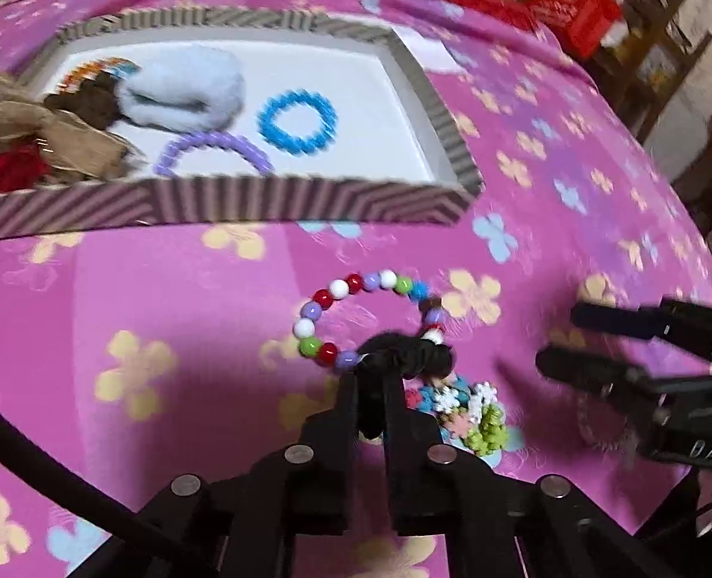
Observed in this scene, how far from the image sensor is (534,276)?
9.10 inches

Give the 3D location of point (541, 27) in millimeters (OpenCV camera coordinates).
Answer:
(440, -638, 631)

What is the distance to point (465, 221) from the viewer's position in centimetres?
23.5

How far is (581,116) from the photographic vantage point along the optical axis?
1.506ft

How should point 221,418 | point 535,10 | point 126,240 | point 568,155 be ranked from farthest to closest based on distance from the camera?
point 535,10
point 568,155
point 126,240
point 221,418

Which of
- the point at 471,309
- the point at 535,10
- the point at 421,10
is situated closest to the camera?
the point at 471,309

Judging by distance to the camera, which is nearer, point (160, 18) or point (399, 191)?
point (399, 191)

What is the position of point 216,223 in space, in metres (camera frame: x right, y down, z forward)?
(-0.075, -0.035, 0.183)

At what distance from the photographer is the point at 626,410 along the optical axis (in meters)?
0.113

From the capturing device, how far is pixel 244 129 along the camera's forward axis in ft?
0.715

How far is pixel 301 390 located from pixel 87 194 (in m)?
0.137

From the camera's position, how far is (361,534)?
130 millimetres

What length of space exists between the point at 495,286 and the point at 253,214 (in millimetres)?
148

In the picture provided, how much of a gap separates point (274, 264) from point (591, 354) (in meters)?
0.158

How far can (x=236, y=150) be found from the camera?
206 millimetres

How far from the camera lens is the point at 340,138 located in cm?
23.9

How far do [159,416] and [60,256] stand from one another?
103 mm

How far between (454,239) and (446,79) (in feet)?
0.773

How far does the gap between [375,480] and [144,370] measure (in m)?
0.112

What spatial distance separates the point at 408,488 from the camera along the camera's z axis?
0.071 metres

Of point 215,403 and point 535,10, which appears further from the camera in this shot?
point 535,10

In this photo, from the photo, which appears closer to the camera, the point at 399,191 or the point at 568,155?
the point at 399,191

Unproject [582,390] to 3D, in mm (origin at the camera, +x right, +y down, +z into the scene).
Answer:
(100, 45, 135)
